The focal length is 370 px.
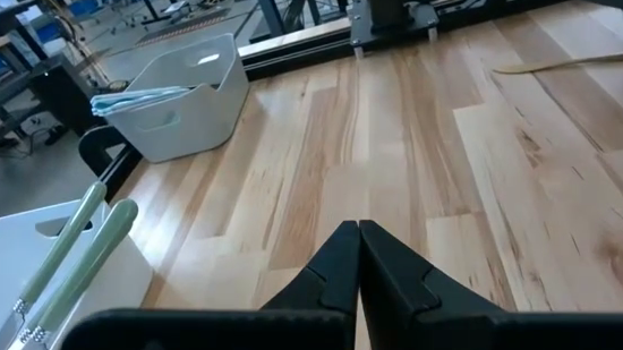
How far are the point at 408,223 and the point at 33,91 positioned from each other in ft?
11.98

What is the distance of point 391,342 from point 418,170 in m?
0.27

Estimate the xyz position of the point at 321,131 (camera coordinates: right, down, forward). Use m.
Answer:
(0.011, -0.049, 0.422)

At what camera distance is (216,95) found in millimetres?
460

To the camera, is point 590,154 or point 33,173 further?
point 33,173

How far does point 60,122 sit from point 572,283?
151.99 inches

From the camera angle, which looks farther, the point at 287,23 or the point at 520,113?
the point at 287,23

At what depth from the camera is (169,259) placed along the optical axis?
0.34 m

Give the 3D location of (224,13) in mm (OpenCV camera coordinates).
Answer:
(-1147, -2153, 4904)

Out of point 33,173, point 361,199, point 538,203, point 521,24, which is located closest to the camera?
point 538,203

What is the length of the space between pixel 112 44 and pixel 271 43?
5350mm

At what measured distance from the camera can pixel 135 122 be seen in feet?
1.46

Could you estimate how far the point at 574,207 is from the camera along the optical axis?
0.799ft

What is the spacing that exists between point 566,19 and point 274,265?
1.503ft

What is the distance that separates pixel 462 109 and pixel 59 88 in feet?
11.60

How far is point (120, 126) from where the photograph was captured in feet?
1.48

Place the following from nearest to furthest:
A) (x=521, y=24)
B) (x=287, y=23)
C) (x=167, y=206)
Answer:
1. (x=167, y=206)
2. (x=521, y=24)
3. (x=287, y=23)

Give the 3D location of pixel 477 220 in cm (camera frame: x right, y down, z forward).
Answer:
(12.1, 3.3, 26.2)

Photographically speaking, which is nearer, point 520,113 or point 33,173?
point 520,113

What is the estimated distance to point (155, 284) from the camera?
0.32 m

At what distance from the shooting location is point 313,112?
0.46m

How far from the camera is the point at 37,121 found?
363.2 centimetres

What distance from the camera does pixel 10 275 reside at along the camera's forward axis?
33.5 cm
